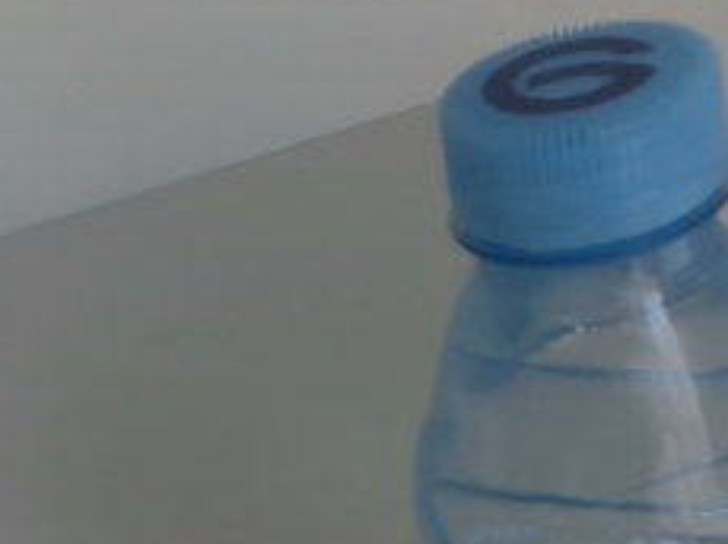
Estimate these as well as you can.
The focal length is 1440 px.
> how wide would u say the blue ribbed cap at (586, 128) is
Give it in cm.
3
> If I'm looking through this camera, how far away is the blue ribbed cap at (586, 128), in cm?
15
